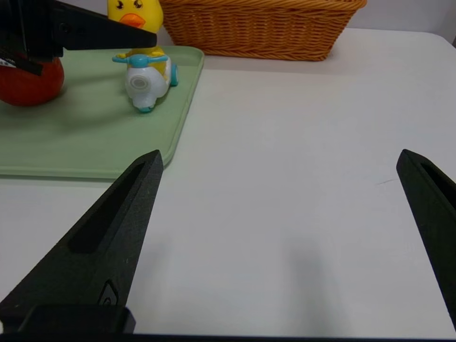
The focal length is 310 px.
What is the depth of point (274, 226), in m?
0.230
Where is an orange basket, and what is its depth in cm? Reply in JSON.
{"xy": [259, 29], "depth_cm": 41.0}
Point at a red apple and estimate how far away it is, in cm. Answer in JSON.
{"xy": [24, 89], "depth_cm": 31.4}
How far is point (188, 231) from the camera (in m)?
0.225
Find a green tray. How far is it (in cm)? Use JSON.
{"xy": [77, 137], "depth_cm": 29.8}
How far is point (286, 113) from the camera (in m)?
0.344
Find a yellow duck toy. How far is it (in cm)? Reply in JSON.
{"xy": [132, 15], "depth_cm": 28.0}
